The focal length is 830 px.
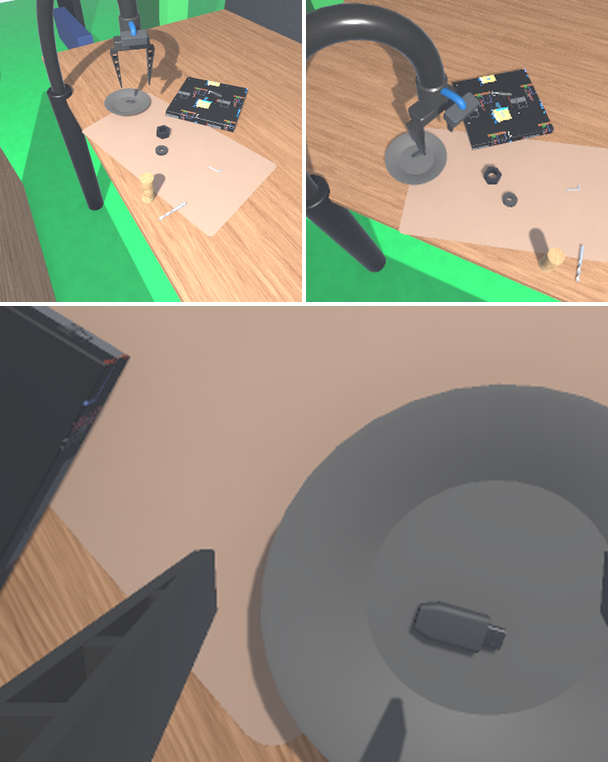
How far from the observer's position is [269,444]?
28.2 cm

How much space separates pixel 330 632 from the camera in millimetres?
291

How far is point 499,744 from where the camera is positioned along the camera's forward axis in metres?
0.30

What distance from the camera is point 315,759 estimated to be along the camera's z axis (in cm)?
32.0

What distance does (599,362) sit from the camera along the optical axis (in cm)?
26.0

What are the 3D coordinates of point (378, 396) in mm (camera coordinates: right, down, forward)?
(25, -45, 272)

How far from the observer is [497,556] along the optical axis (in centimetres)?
28.2

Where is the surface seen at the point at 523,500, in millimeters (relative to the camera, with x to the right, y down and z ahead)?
(74, -11, 274)

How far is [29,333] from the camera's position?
25.5cm

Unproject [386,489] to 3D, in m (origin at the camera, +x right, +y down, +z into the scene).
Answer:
(0.027, -0.015, 0.272)

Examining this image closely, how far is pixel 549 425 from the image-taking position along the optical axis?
10.04 inches

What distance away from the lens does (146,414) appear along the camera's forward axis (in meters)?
0.28
